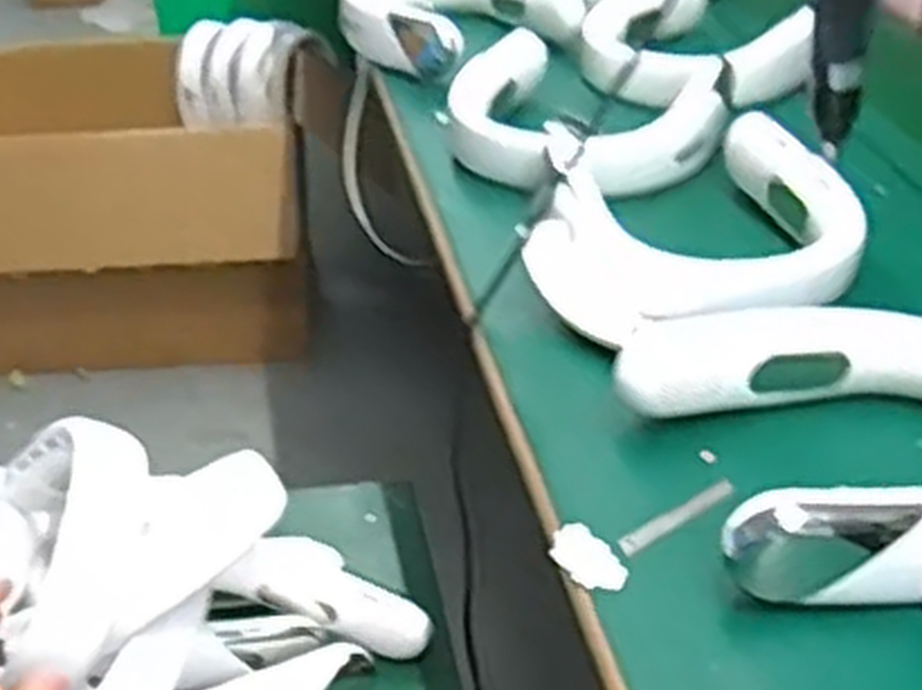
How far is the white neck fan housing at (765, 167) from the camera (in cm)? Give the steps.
Edges: (523, 267), (857, 194)
True span ≈ 21.6 cm
Span in pixels = √((857 − 523)² + (267 − 194)²) = 342 px
Focal length ≈ 1260 px
Distance from the camera = focal length × true span ÷ span in pixels = 1260 × 21.6 ÷ 342 = 79.6 cm
